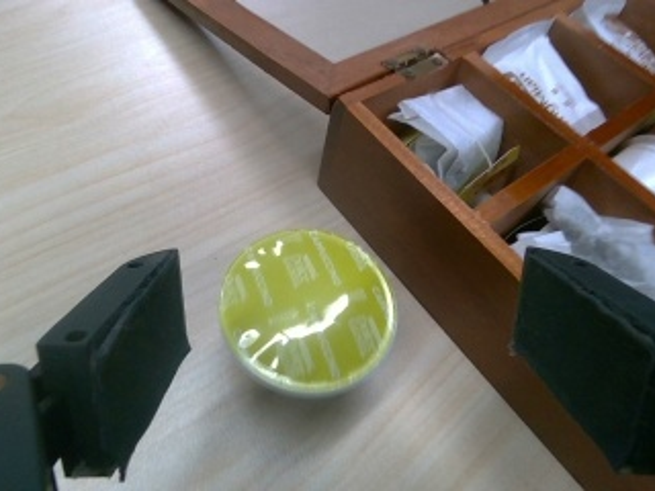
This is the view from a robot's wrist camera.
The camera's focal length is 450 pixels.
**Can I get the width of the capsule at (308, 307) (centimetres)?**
5.2cm wide.

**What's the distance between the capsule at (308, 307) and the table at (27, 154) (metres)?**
Looks like 0.148m.

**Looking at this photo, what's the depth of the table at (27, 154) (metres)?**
The table at (27, 154) sits about 0.192m away.

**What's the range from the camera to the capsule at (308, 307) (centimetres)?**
Roughly 13.1cm.

